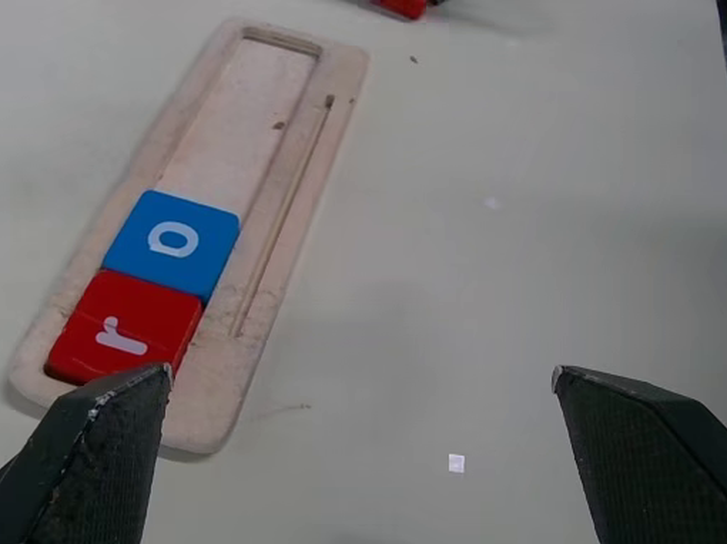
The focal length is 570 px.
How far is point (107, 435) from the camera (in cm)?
7.5
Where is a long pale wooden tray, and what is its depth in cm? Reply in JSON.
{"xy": [244, 141], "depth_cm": 19.0}
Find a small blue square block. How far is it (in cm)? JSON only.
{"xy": [174, 242], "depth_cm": 16.2}
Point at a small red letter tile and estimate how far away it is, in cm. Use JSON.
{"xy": [127, 323], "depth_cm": 14.8}
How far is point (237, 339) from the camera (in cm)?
15.5
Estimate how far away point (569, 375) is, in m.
0.098
